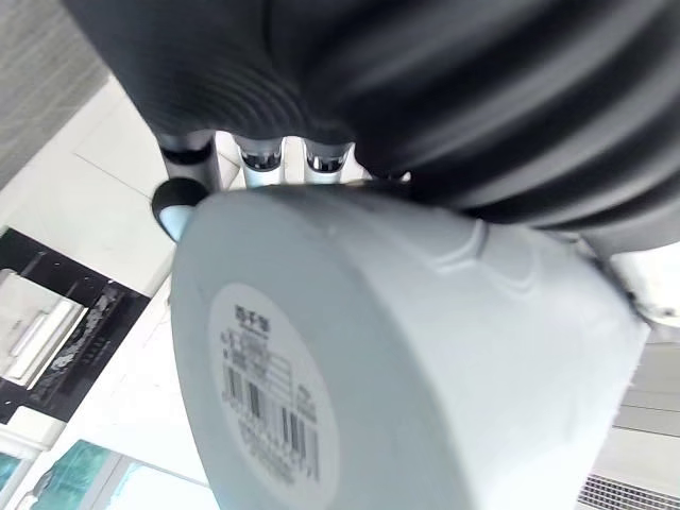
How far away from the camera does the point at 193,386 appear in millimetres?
94

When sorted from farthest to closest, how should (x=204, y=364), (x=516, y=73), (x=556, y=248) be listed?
(x=204, y=364)
(x=556, y=248)
(x=516, y=73)

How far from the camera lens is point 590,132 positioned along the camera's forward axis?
1.93 inches

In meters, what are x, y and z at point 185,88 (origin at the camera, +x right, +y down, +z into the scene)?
(-0.033, -0.035, 0.063)

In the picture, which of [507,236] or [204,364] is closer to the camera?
[507,236]

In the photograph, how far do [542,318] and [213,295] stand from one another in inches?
2.75

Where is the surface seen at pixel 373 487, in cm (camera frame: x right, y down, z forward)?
(0.4, 3.7, 5.4)

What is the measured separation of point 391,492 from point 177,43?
0.268ft

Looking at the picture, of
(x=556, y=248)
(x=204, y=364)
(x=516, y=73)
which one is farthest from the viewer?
(x=204, y=364)

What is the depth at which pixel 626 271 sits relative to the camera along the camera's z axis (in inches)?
2.82

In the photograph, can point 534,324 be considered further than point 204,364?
No

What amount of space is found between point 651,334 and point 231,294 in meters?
0.123

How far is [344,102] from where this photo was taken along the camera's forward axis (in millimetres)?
54

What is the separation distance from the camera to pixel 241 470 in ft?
0.276

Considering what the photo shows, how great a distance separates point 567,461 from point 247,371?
0.063 metres

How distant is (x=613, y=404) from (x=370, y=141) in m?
0.072

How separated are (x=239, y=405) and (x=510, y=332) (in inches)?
2.49

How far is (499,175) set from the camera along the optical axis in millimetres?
56

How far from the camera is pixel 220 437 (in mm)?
89

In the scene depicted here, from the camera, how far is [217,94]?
6.3cm

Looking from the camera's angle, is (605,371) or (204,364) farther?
(204,364)

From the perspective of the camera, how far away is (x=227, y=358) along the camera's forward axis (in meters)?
0.077

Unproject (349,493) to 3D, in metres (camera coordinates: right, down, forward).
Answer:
(0.000, 0.042, 0.059)
